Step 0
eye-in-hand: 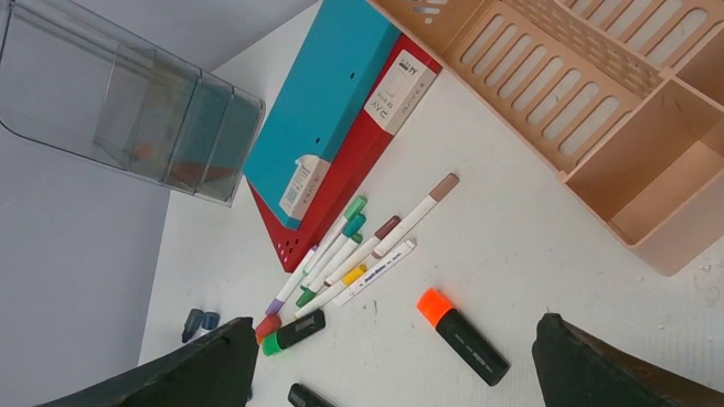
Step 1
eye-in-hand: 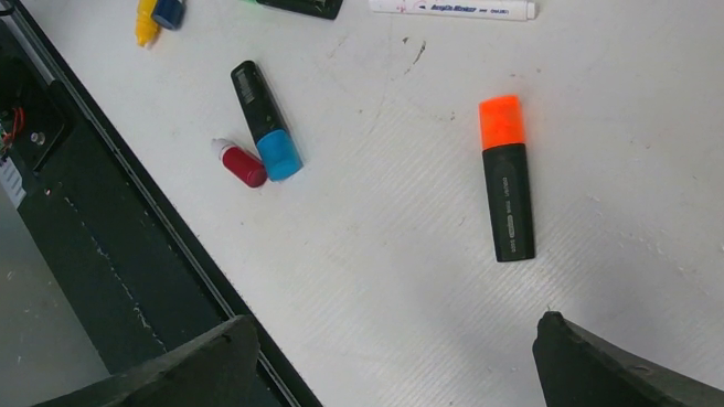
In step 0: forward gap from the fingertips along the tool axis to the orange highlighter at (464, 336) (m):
0.136
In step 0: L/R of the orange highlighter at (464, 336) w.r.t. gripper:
right
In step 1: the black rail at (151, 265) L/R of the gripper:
left
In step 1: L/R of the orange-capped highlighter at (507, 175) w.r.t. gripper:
right
